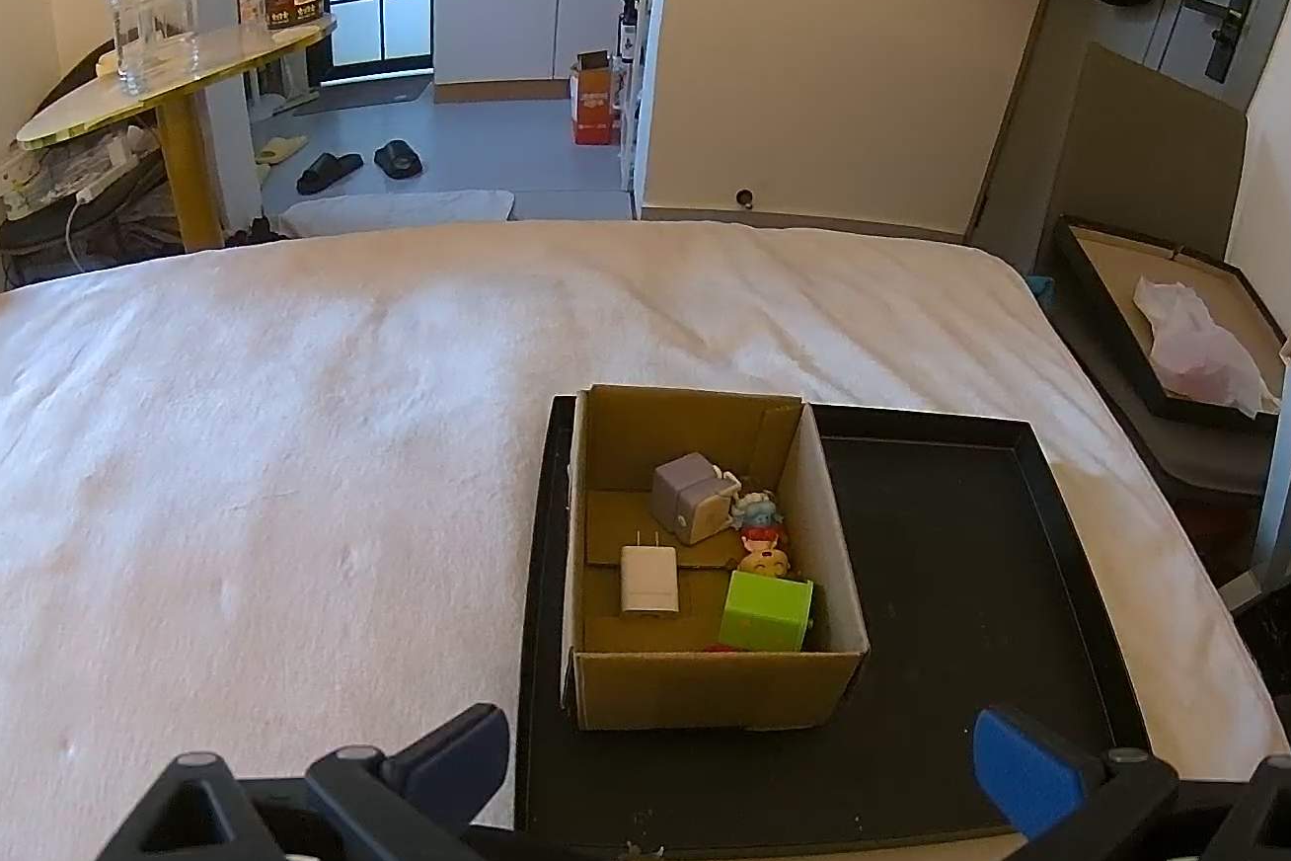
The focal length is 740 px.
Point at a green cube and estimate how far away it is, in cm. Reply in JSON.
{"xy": [765, 610], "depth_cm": 43.1}
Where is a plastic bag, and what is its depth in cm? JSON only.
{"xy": [1198, 360], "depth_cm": 76.8}
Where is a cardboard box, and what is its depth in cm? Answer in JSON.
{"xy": [640, 672], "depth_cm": 36.5}
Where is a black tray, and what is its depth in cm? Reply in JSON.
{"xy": [974, 579], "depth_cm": 55.3}
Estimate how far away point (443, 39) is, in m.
2.22
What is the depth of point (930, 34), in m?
1.48
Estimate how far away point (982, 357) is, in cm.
76.8
